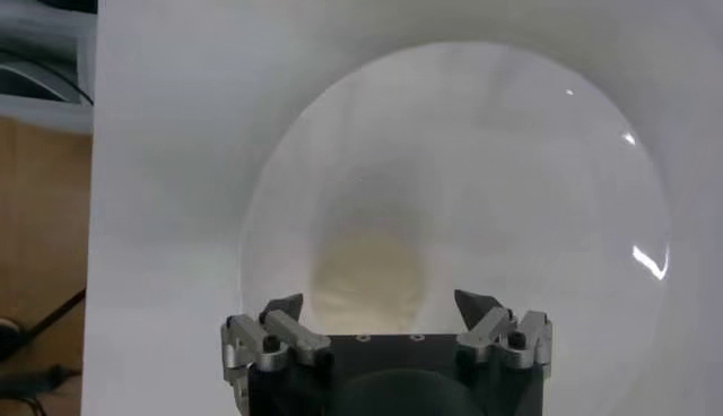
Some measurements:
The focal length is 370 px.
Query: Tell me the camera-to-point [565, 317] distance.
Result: Approximately 29.3 cm.
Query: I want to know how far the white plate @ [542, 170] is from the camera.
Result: Approximately 27.7 cm.
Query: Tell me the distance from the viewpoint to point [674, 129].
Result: Approximately 29.5 cm.
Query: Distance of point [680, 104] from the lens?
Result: Approximately 29.3 cm.
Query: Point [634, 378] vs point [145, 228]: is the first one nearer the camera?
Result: No.
